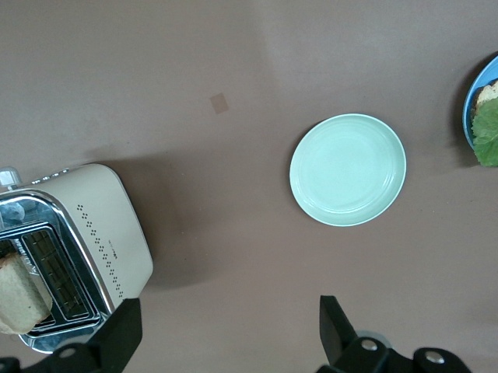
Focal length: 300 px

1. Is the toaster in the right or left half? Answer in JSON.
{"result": "left"}
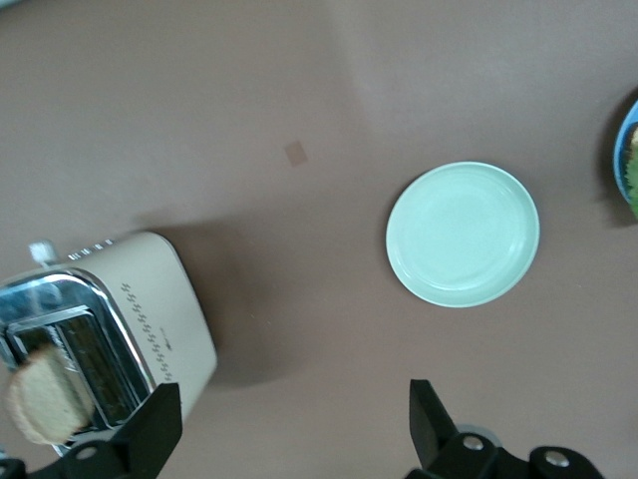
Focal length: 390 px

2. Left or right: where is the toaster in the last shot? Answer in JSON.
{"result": "left"}
